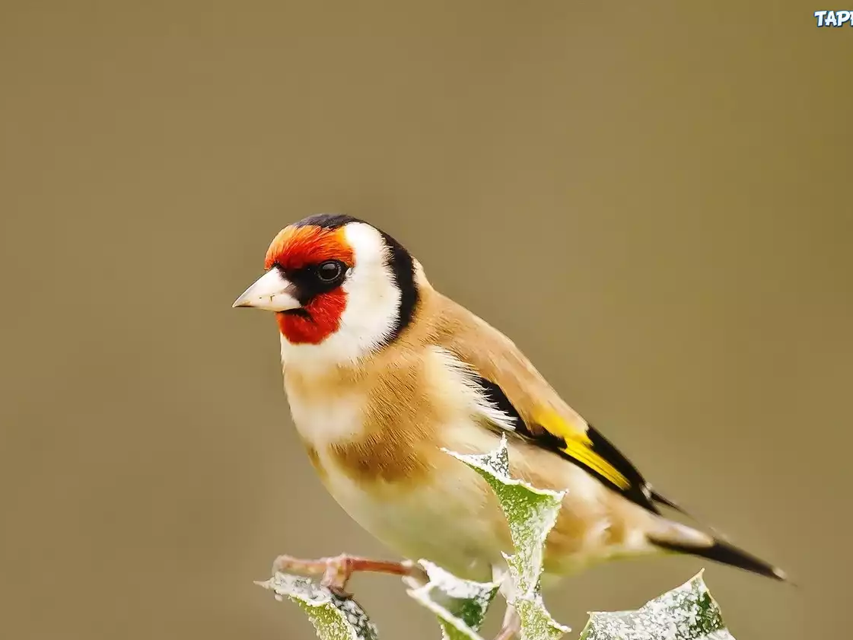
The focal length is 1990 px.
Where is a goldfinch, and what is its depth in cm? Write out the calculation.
Location: (439, 402)
Endpoints: (259, 279), (781, 577)
Span in the image = √((781 − 259)² + (577 − 279)²) = 601 px
Real span ≈ 11.6 cm
Distance = focal length × real span / span in the image = 1990 × 11.6 / 601 = 38.4 cm
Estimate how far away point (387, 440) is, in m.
0.379
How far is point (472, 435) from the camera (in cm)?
38.9
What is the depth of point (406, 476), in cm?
37.6
